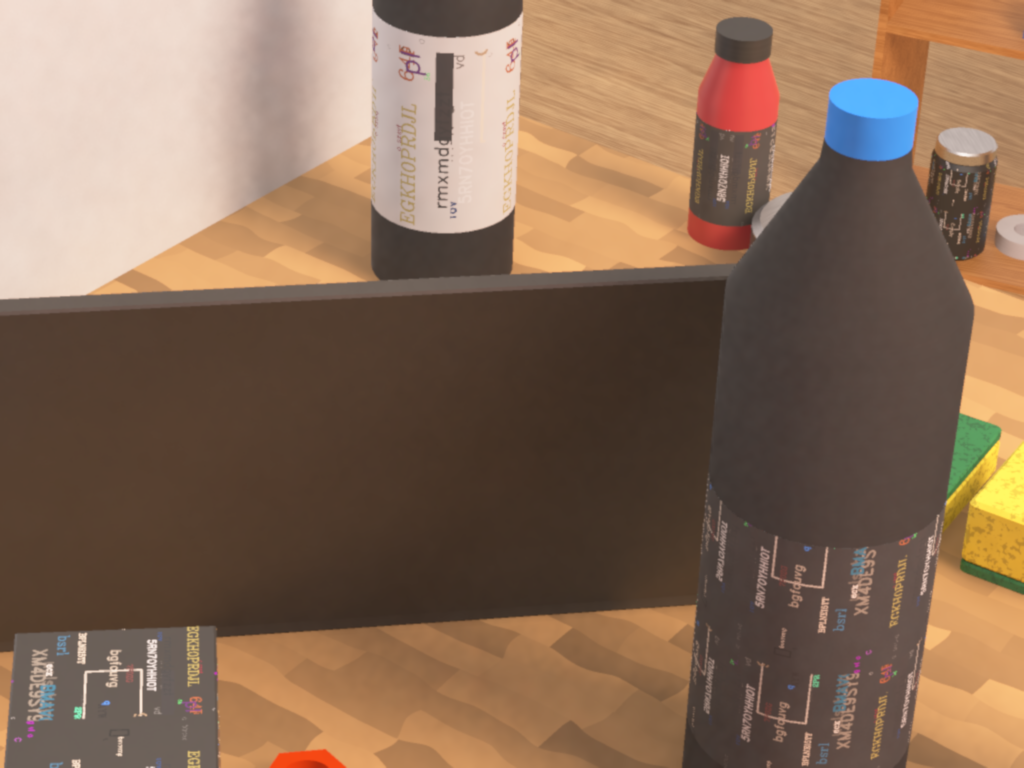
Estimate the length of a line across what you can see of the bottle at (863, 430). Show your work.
True size: about 8.6 cm
Edges: (714, 417), (955, 439)
Size in the image = sqrt((955 - 714)^2 + (439 - 417)^2) = 242 px
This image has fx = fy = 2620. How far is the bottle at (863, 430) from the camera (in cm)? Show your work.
Distance from the camera = focal length * true size / size in the image = 2620 * 8.6 / 242 = 93.1 cm
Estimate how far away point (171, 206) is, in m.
1.39
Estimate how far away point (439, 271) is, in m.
1.36
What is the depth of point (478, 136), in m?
1.32
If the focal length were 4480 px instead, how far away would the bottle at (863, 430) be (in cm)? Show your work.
Distance from the camera = focal length * true size / size in the image = 4480 * 8.6 / 242 = 159.2 cm
